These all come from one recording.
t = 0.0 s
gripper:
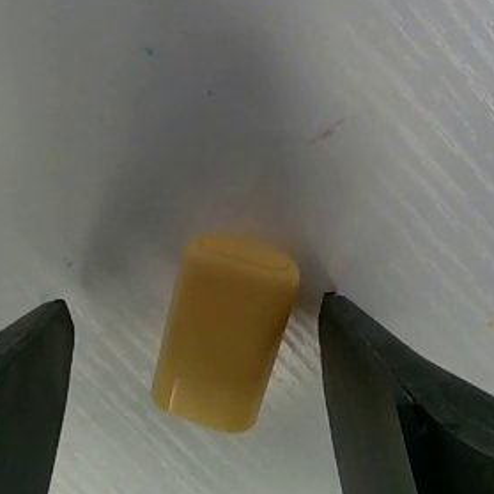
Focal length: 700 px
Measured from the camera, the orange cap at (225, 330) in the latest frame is 138mm away.
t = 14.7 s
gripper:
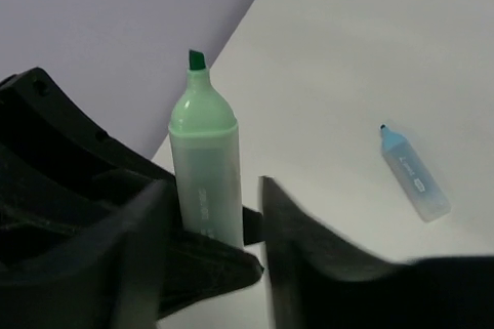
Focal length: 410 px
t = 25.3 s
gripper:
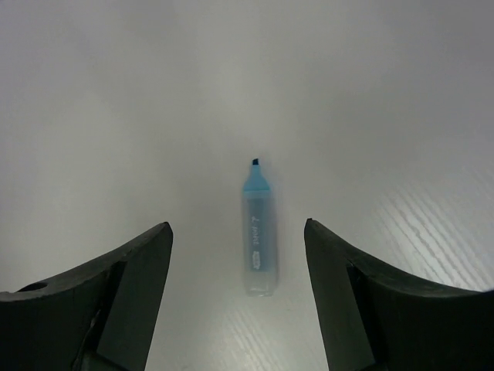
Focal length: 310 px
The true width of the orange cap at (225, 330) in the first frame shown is 23mm.
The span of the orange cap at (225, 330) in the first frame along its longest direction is 41mm.
